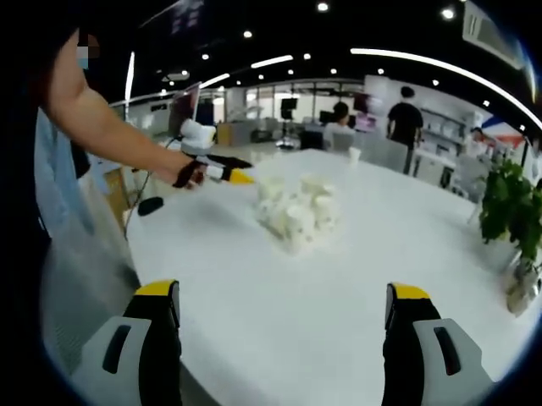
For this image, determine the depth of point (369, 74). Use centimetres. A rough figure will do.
354 centimetres
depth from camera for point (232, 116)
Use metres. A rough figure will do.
5.68 metres
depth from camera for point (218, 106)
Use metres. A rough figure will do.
5.46 metres
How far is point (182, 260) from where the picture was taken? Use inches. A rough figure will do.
12 inches
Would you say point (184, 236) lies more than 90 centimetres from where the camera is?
no
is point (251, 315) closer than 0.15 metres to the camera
no
